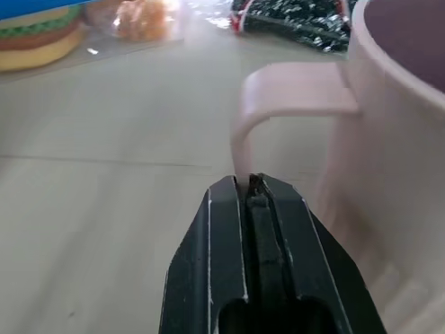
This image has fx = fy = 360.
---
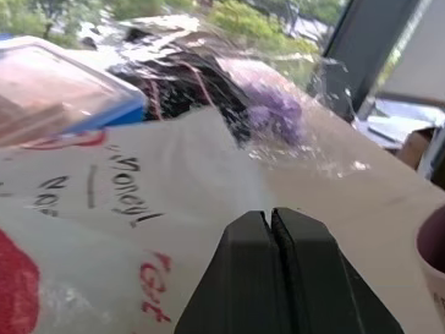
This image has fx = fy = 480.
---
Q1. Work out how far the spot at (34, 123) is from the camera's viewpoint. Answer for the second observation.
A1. Somewhere near 30.4 cm.

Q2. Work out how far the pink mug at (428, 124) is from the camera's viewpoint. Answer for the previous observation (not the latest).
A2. It's 6.5 cm away.

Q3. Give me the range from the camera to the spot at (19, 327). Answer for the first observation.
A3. The camera is 14.0 cm from the spot at (19, 327).

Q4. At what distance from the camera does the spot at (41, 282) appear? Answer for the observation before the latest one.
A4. That's 15.3 cm.

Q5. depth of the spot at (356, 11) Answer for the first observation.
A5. Depth: 8.4 cm.

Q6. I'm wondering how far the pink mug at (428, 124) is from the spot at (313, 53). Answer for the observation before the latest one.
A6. 25.4 cm or so.

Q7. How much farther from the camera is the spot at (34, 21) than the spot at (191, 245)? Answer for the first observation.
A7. The spot at (34, 21) sits 20.5 cm further back.

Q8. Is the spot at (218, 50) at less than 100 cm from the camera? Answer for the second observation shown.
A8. yes

